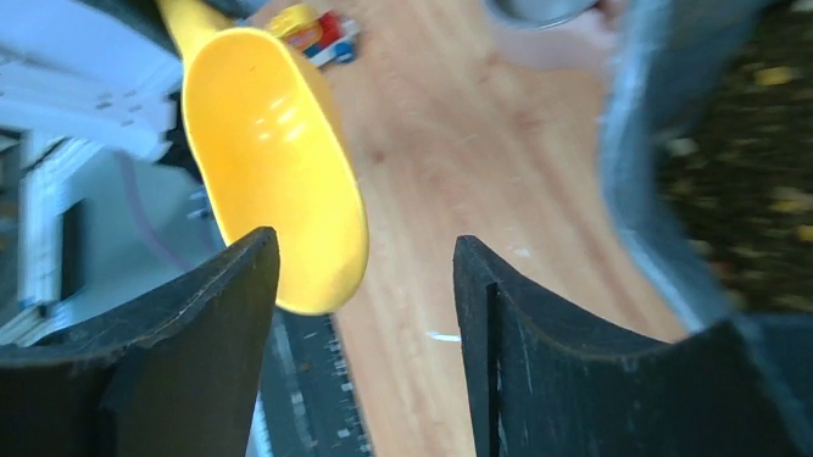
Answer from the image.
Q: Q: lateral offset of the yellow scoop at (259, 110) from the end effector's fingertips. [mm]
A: My estimate is 46 millimetres left.
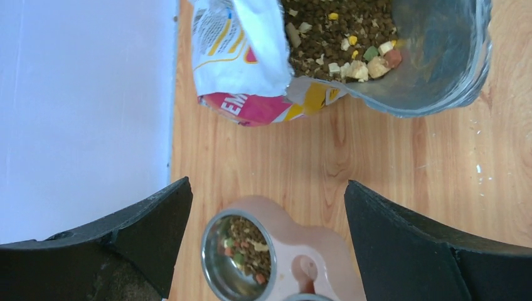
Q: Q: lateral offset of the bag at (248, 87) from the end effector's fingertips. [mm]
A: My estimate is 14 millimetres left.
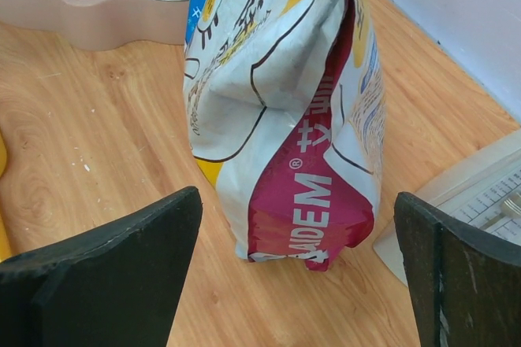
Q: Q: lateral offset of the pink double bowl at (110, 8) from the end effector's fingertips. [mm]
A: My estimate is 221 millimetres left.
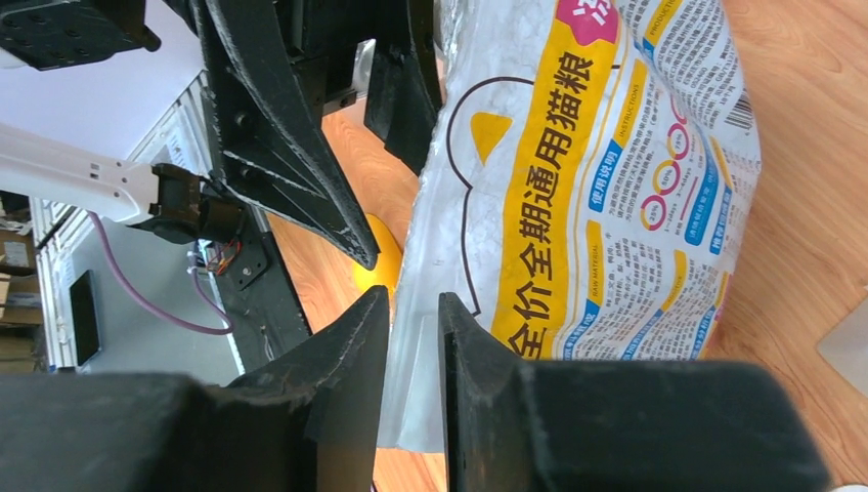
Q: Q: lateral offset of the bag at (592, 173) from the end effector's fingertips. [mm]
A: My estimate is 79 millimetres right.
